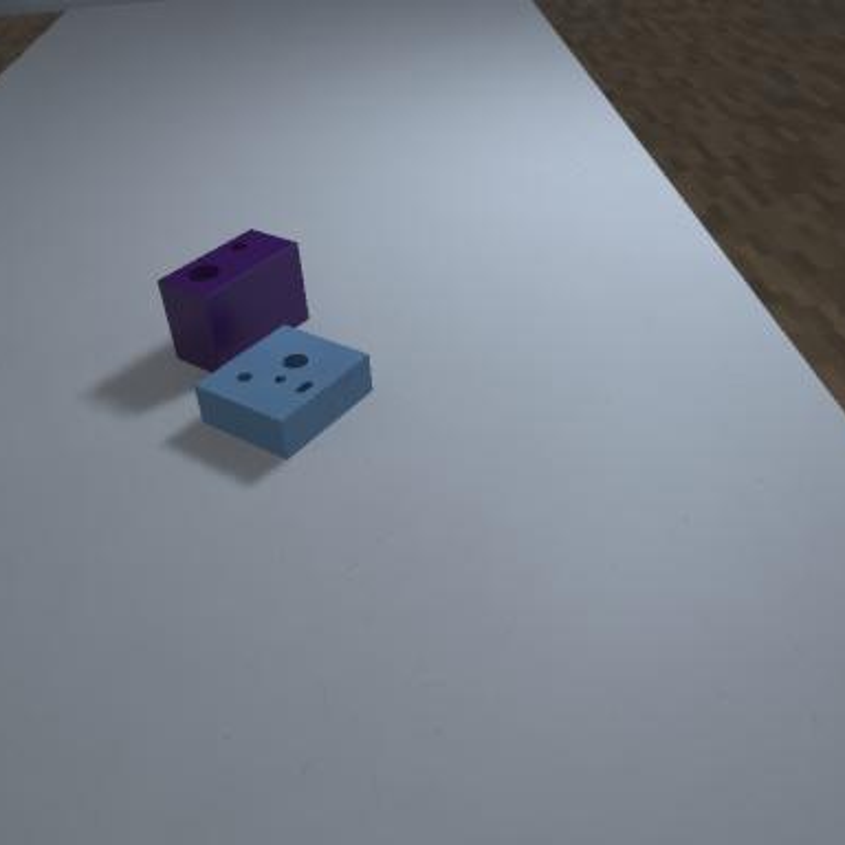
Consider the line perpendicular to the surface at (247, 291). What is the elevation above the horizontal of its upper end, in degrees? 0
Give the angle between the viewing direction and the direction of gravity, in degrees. 53
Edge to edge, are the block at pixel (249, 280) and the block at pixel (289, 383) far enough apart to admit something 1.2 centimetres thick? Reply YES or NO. YES
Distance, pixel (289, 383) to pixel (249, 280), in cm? 8.8
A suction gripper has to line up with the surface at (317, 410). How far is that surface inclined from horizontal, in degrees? 89
